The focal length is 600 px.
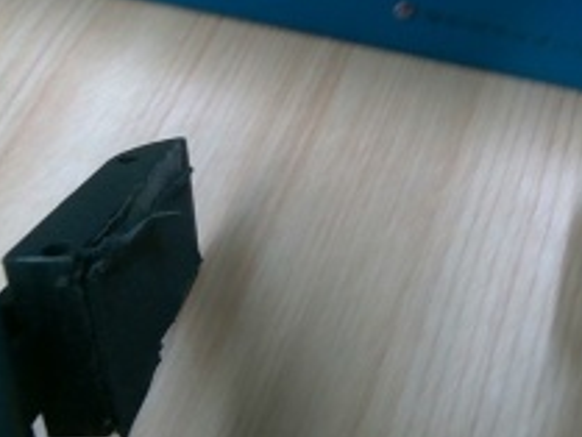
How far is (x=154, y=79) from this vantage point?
12.0cm

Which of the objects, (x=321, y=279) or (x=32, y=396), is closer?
(x=32, y=396)

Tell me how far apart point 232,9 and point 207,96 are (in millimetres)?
18

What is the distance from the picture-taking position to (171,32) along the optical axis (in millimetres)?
123

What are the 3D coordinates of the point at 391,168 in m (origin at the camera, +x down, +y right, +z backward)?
(-0.009, 0.018, -0.108)

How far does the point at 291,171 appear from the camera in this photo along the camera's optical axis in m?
0.11

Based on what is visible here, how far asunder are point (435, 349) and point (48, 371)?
5.7cm

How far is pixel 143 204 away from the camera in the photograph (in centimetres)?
8.0

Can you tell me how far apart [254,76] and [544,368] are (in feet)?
0.24

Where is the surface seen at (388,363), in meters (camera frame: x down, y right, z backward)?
(0.023, 0.016, -0.097)

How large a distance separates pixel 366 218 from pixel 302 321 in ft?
0.07

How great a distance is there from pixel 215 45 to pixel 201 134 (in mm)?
20

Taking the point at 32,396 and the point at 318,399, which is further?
the point at 318,399

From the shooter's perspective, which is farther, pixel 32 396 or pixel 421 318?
pixel 421 318

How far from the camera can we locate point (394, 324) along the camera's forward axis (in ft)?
0.33

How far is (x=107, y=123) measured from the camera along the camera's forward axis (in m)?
0.12

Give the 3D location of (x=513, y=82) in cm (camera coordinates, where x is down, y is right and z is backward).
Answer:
(-2.6, 4.3, -11.1)

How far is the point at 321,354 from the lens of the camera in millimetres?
99

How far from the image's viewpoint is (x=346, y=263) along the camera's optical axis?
0.10 m

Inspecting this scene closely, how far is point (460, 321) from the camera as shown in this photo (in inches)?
3.86
